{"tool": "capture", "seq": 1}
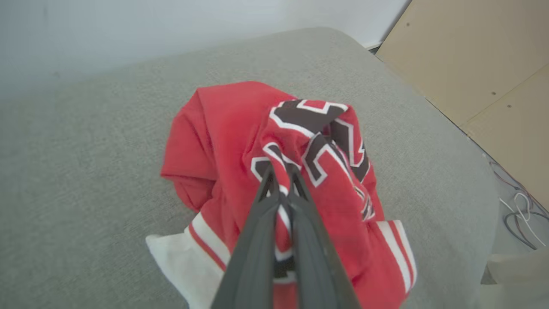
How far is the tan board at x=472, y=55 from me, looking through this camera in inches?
29 in.
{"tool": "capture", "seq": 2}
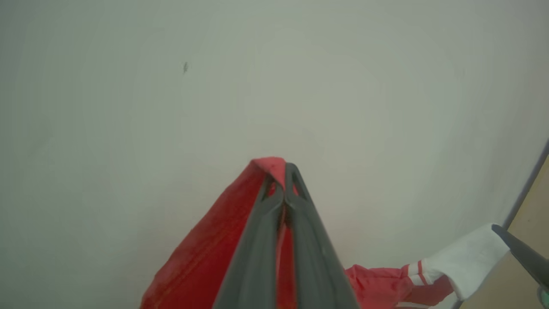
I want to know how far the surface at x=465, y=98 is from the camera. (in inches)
18 in.
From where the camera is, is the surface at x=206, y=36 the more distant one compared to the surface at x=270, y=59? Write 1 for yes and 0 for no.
0
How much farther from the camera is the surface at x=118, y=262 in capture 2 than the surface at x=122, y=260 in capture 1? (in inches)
4 in.
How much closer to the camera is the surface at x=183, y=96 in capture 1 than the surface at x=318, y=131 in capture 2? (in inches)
3 in.
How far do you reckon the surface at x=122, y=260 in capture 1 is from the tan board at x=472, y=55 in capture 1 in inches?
45 in.
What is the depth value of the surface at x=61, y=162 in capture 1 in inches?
6 in.
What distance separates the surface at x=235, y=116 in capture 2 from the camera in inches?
10 in.
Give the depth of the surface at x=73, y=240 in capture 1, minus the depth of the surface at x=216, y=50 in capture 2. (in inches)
-3 in.
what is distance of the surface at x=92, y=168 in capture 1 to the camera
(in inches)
6 in.
